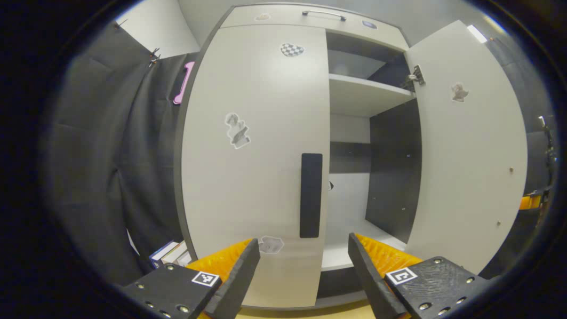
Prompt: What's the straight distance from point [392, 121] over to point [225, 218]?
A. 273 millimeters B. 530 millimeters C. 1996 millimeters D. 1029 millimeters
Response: B. 530 millimeters

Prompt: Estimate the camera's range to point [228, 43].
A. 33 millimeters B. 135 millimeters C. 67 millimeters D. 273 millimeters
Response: D. 273 millimeters

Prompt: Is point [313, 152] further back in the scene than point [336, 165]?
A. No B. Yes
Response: A. No

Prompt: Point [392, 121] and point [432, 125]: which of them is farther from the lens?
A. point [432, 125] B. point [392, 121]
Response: B. point [392, 121]

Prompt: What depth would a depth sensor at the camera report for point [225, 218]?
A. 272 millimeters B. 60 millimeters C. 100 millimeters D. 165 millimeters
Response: A. 272 millimeters

